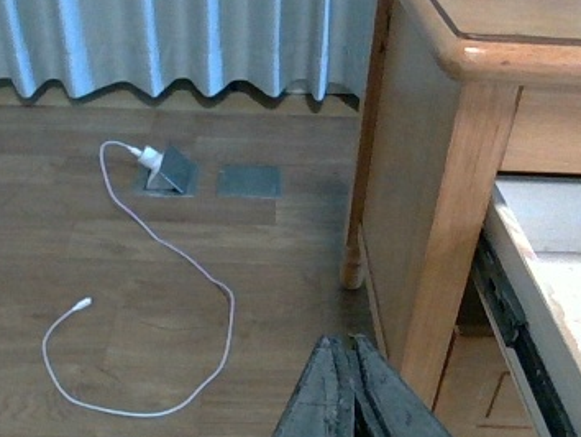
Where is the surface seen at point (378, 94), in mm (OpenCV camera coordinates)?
(102, -145, 775)

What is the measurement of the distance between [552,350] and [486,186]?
0.405ft

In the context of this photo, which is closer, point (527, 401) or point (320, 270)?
point (527, 401)

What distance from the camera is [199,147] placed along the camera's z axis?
1.385m

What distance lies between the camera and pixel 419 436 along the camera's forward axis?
0.250 feet

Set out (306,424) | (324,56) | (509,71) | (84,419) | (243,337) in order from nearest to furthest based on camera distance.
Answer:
(306,424), (509,71), (84,419), (243,337), (324,56)

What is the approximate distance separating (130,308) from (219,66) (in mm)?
738

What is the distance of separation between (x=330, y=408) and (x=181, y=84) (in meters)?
1.610

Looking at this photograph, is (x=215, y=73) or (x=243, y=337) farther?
(x=215, y=73)

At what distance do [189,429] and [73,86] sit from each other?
974 millimetres

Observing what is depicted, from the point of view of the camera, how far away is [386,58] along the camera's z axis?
2.381 feet

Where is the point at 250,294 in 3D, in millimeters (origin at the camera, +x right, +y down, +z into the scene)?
(-61, 116, 988)

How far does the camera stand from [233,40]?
149.7 cm

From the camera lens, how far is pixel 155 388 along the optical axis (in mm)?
824

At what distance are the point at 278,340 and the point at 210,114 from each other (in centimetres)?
75.5

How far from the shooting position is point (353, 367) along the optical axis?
9.1 centimetres

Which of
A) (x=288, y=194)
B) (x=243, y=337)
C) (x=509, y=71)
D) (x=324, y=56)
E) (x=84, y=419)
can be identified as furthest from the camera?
(x=324, y=56)

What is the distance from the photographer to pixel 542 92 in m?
0.416

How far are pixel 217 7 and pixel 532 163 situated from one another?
1.105 metres

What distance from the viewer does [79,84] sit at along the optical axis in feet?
4.887

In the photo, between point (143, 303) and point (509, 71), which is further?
point (143, 303)

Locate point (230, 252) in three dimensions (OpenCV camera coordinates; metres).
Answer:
(-0.099, 0.056, 1.074)

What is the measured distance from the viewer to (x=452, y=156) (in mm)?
441
